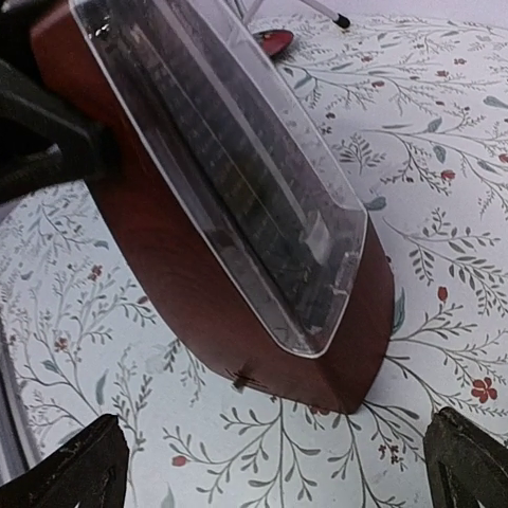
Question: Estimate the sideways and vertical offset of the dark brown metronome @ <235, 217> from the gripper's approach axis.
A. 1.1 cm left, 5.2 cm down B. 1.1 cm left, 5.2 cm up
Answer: B

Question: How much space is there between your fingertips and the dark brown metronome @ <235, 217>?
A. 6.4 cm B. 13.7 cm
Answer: A

